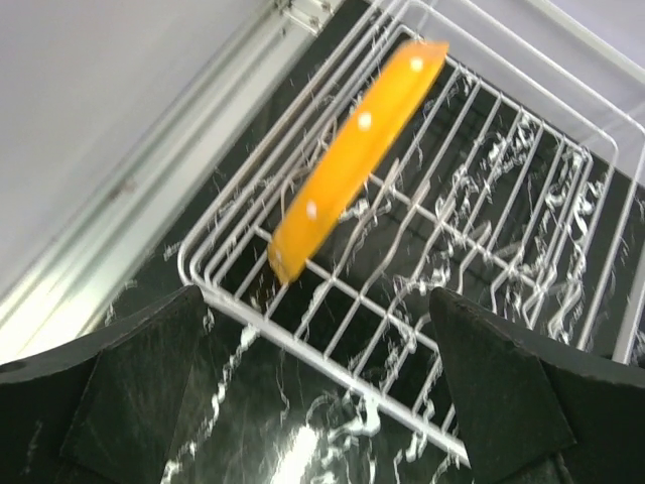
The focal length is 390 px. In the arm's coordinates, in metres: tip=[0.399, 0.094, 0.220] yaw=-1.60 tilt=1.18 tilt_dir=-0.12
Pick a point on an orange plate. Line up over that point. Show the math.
Orange plate: at (366, 136)
Going straight down, the gripper lands at: (265, 337)
Gap right in the picture: about 0.027 m
Gap up in the picture: about 0.084 m
Picture right, in the arm's axes = (cos(yaw), sin(yaw)) = (cos(-1.60), sin(-1.60)) = (-0.029, -1.000)
Picture up, in the arm's axes = (-sin(yaw), cos(yaw)) = (1.000, -0.029)
Move = gap right * picture right + gap up * picture up = 0.027 * (-0.029, -1.000) + 0.084 * (1.000, -0.029) = (0.083, -0.029) m
New position = tip + move = (0.399, 0.094) + (0.083, -0.029) = (0.482, 0.065) m
Distance to move = sqrt(0.083^2 + (-0.029)^2) = 0.088 m
Lined up already (within 0.02 m)? 0.088 >= 0.02, so no
